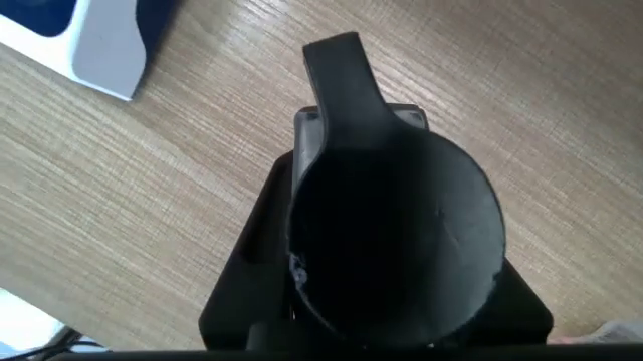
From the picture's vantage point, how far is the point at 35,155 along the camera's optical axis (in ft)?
0.62

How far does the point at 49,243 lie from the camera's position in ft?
0.64

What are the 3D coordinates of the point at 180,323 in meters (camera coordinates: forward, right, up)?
(0.201, -0.087, -0.089)

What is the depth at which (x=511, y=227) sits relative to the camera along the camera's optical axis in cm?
19.4

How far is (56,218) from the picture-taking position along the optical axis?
194 millimetres

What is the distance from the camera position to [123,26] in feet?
0.47

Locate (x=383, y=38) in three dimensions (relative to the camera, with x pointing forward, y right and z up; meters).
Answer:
(0.183, 0.035, 0.078)

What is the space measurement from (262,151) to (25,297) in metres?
0.17

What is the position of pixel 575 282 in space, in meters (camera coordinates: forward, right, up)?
(0.197, 0.153, -0.062)

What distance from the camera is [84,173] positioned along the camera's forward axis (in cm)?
19.1

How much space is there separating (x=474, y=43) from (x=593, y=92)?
0.07 m

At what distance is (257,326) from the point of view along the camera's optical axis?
0.06 meters

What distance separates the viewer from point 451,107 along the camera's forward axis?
187 millimetres

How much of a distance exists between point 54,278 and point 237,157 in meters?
0.14

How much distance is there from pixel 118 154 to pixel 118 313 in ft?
0.32

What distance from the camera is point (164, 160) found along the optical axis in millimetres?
190

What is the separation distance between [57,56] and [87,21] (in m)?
0.02

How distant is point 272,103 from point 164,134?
6.5cm
